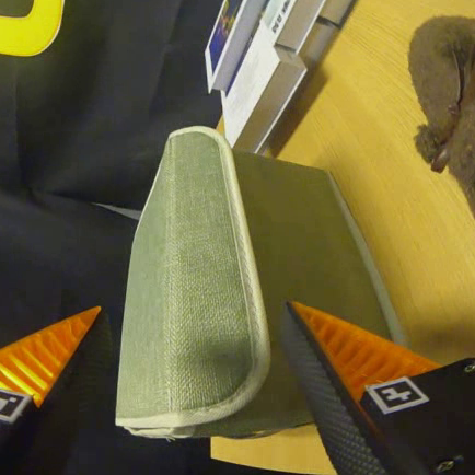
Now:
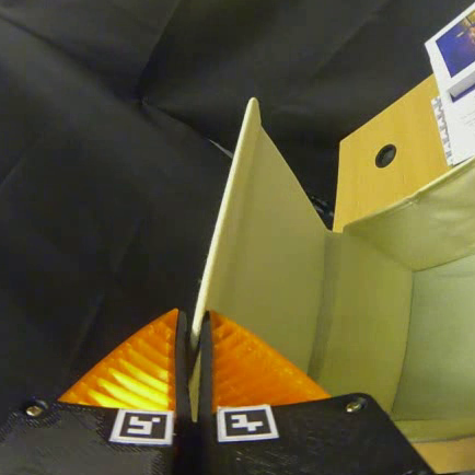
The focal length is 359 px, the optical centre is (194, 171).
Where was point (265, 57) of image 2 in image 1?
[104, 117]
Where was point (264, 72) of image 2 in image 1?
[109, 131]
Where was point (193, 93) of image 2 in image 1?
[66, 170]
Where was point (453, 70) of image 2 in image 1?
[214, 67]
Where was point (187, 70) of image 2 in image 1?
[51, 150]
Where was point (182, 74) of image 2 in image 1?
[49, 155]
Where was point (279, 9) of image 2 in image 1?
[91, 73]
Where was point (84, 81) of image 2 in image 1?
out of view
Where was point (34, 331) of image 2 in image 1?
hidden
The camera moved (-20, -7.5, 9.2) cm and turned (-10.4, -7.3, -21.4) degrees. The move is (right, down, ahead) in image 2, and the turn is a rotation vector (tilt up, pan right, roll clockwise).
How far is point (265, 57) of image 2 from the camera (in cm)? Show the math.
In image 1: (104, 117)
Lens distortion: too large to triangulate
Depth ≈ 83.3 cm
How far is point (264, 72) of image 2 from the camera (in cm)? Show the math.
In image 1: (109, 131)
Lens distortion: too large to triangulate
Depth ≈ 87.1 cm
